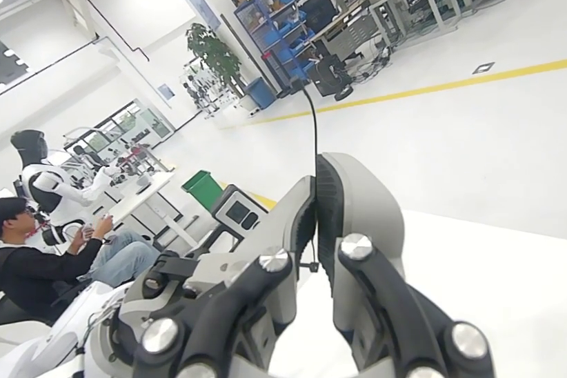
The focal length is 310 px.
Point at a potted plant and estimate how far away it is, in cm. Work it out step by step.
Pixel: (203, 43)
Edge pixels: (189, 29), (244, 85)
Span in pixels = √((244 − 189)² + (85 − 29)²) = 78 px
True span ≈ 123.6 cm
Distance from the camera = focal length × true span / span in pixels = 310 × 123.6 / 78 = 491.2 cm
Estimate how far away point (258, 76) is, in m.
5.107
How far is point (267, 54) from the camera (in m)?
4.882
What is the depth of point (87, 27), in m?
5.528
